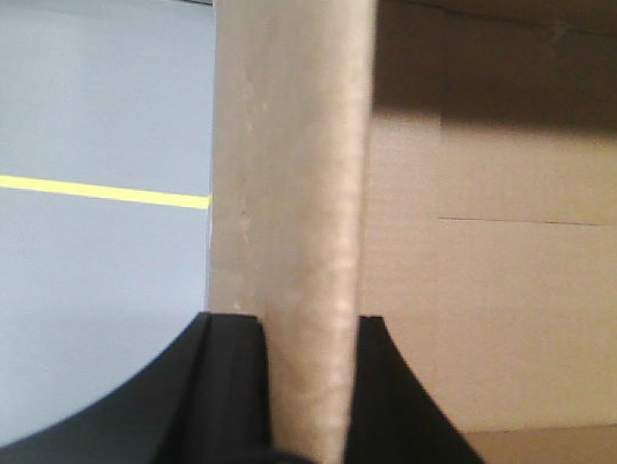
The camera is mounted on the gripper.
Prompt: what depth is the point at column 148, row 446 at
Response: 66mm.

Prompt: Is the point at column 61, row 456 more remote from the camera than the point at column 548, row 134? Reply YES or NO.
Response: NO.

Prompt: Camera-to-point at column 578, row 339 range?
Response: 380mm.

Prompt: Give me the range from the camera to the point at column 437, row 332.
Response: 351mm.

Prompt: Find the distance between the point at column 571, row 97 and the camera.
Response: 375mm.

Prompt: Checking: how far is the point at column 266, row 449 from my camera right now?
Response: 81mm.

